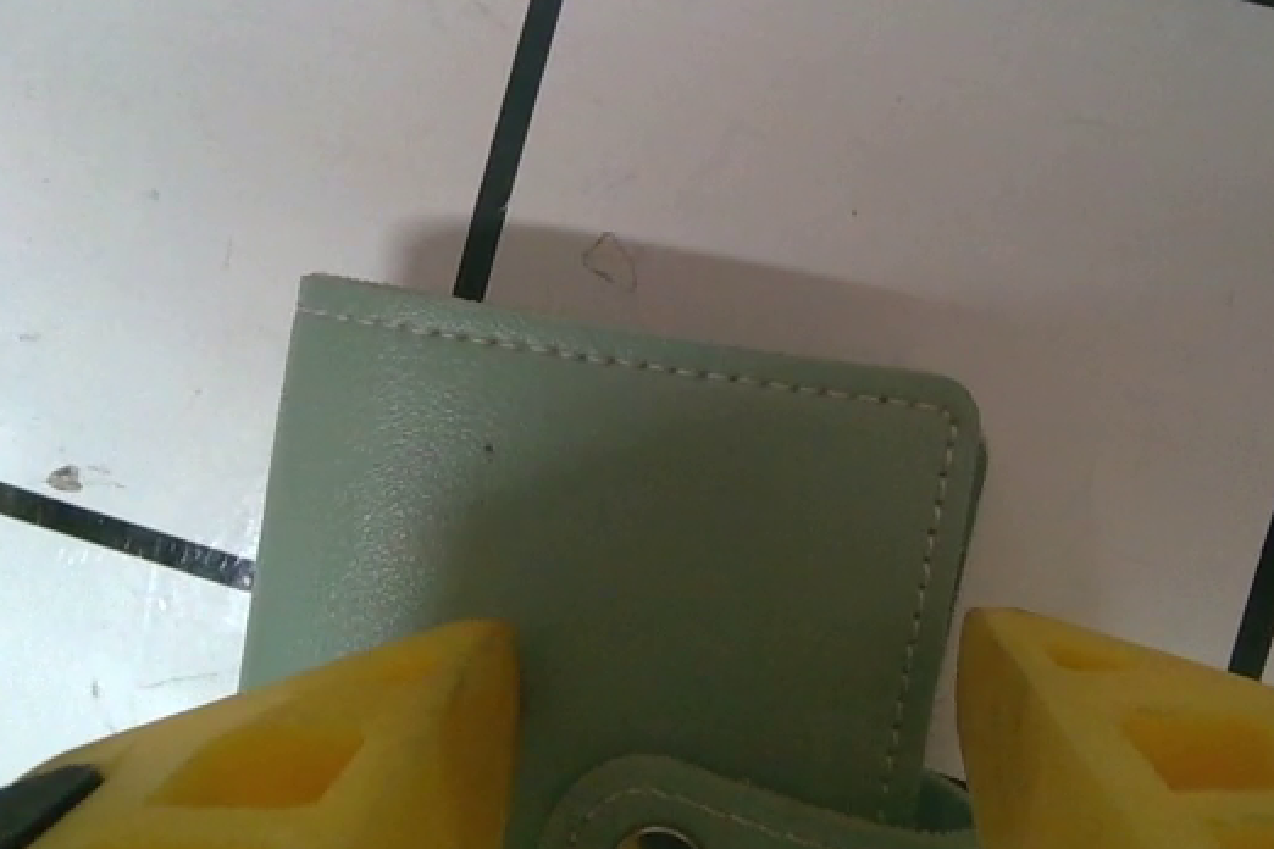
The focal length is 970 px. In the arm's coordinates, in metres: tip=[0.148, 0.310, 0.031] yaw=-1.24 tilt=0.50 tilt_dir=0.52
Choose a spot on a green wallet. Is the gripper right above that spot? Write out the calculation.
Green wallet: pixel (718, 537)
Going straight down, the gripper lands at: (735, 670)
Offset right in the image ~ -0.001 m
Offset up in the image ~ 0.013 m
Image right, in the arm's axes = (cos(yaw), sin(yaw)) = (cos(-1.24), sin(-1.24)) = (0.325, -0.946)
Image up, in the arm's axes = (-sin(yaw), cos(yaw)) = (0.946, 0.325)
Move = offset right * image right + offset up * image up = -0.001 * (0.325, -0.946) + 0.013 * (0.946, 0.325) = (0.012, 0.005) m
Target = tip + move = (0.148, 0.310) + (0.012, 0.005) = (0.160, 0.315) m
Length of the move = sqrt(0.012**2 + 0.005**2) = 0.013 m
Lined up (within 0.02 m)? 0.013 < 0.02, so yes
